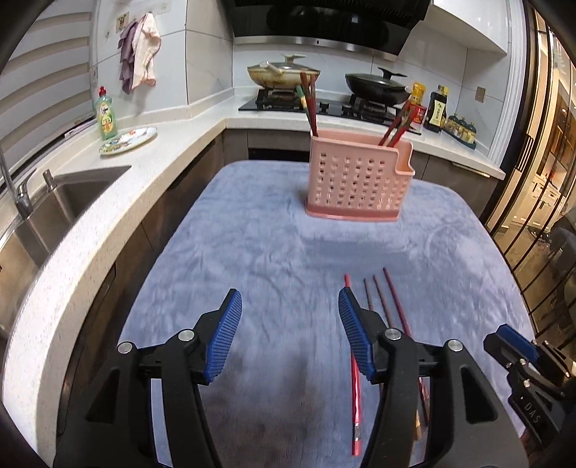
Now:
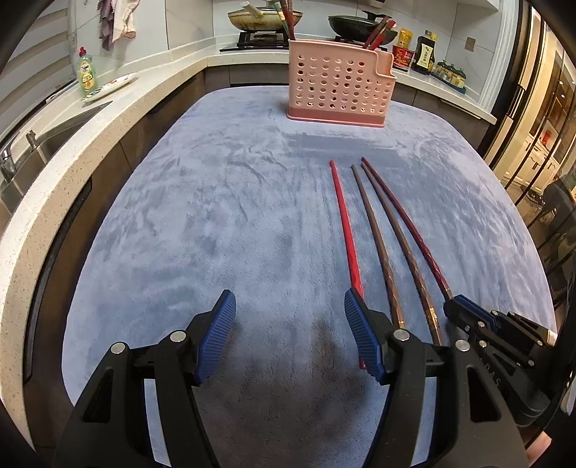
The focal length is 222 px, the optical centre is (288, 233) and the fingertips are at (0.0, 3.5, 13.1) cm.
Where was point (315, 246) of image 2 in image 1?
[326, 366]
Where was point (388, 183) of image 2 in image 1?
[396, 295]
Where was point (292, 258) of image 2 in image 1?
[307, 377]
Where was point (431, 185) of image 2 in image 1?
[435, 290]
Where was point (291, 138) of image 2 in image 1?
[309, 244]
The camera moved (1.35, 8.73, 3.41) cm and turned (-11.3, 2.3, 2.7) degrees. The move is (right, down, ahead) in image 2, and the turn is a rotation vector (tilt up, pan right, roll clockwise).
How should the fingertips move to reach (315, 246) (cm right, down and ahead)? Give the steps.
Same point in image 1: (326, 366)
Lens distortion: too large to triangulate
Estimated depth ~ 19.9 cm
Right of the camera = (x - centre x) * depth / focal length = (315 - 288) * 19.9 / 222 = 2.4 cm
Down from the camera = (y - centre y) * depth / focal length = (246 - 233) * 19.9 / 222 = 1.2 cm
Offset = (right, down, depth) - fingertips = (2.4, 1.2, 19.9) - (0.0, 3.5, 13.1) = (2.4, -2.3, 6.8) cm
Between the fingers? no
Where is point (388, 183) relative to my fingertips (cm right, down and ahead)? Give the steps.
Same point in image 1: (396, 295)
Lens distortion: too large to triangulate
Estimated depth ~ 25.7 cm
Right of the camera ~ 12.7 cm
Down from the camera ~ -6.5 cm
Offset = (right, down, depth) - fingertips = (12.7, -6.5, 25.7) - (0.0, 3.5, 13.1) = (12.7, -10.0, 12.6) cm
Between the fingers? no
